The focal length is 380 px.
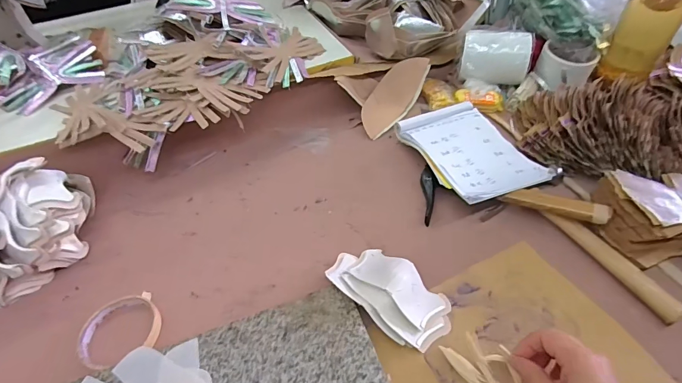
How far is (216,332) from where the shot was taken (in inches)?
16.59

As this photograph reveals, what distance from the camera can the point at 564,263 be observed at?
1.579ft

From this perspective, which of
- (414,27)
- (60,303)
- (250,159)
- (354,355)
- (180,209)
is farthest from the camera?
(414,27)

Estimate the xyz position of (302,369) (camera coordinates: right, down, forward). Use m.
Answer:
(-0.040, 0.181, 0.389)

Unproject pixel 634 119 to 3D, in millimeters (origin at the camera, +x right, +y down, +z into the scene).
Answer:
(388, -96, 506)

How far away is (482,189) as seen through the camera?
1.682 feet

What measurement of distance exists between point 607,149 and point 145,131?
66.4 centimetres

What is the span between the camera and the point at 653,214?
0.429 metres

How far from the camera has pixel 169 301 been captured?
18.88 inches

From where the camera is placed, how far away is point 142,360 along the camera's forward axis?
1.323ft

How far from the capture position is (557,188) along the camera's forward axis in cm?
56.9

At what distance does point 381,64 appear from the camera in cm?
69.5

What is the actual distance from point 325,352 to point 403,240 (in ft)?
0.596

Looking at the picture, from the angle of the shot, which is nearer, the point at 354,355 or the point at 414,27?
the point at 354,355

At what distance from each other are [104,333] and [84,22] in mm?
845

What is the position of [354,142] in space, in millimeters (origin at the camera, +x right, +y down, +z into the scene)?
(24, -84, 653)

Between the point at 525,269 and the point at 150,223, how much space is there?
1.713 ft

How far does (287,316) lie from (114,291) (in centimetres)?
24.1

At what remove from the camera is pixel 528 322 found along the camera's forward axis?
1.414ft

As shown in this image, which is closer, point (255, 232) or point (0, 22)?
point (255, 232)

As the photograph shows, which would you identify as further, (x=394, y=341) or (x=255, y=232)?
(x=255, y=232)

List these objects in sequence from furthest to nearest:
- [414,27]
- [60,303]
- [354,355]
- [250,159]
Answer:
[414,27] → [250,159] → [60,303] → [354,355]

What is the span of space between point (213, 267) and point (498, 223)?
1.270 feet
